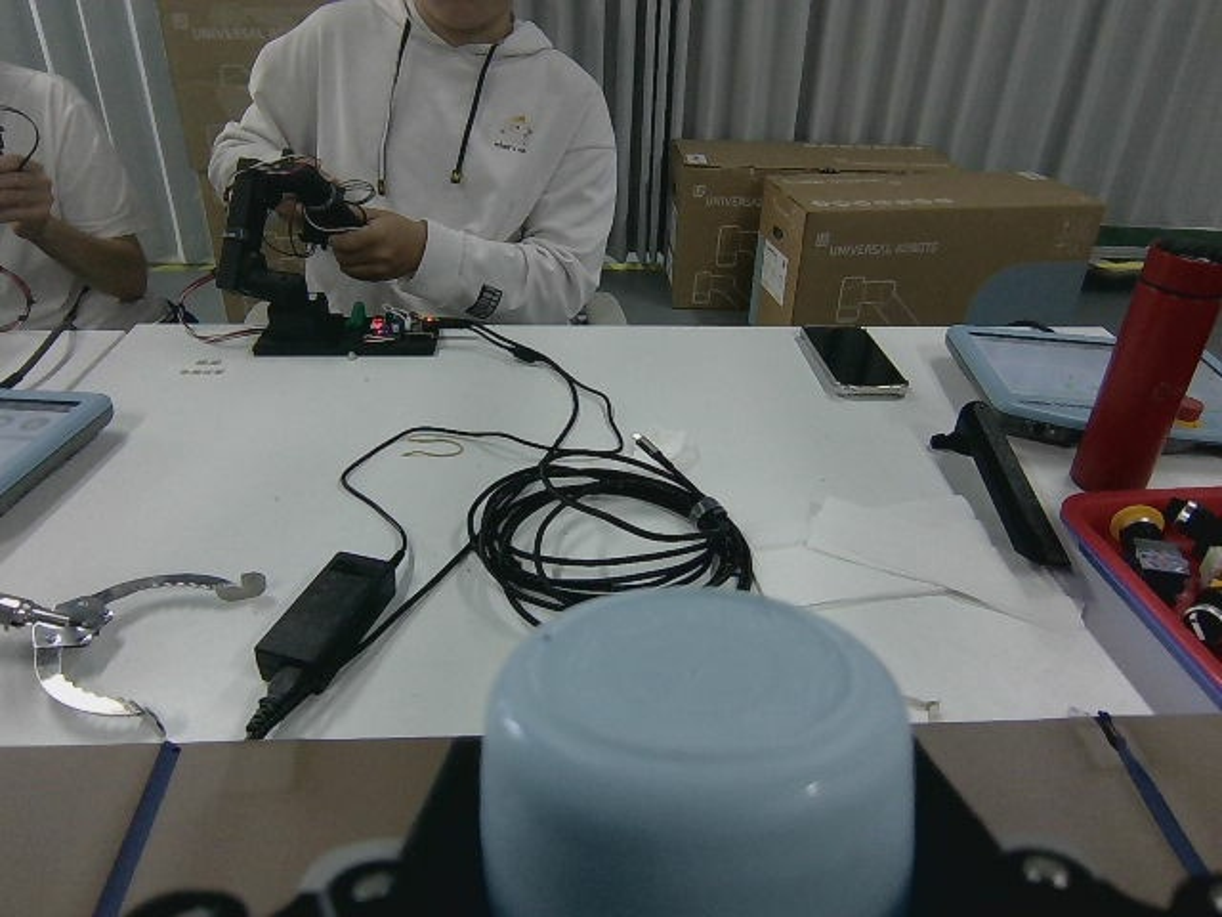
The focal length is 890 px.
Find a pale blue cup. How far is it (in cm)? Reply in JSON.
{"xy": [697, 749], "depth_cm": 10.2}
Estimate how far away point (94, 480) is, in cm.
76.5
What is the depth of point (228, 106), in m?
2.487
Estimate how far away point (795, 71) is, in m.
3.011
